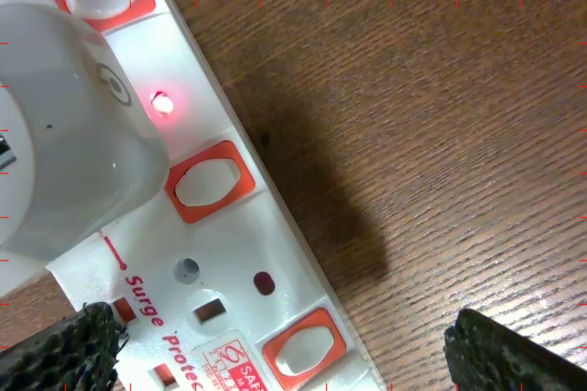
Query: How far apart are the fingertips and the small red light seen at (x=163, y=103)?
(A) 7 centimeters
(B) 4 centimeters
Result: A
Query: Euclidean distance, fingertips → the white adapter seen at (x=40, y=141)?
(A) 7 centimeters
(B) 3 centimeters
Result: A
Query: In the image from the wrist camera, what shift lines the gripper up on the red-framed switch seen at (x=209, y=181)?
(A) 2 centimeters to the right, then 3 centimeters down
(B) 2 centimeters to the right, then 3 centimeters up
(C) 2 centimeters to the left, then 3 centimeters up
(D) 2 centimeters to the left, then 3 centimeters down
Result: C
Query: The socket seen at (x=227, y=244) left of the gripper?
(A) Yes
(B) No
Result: A
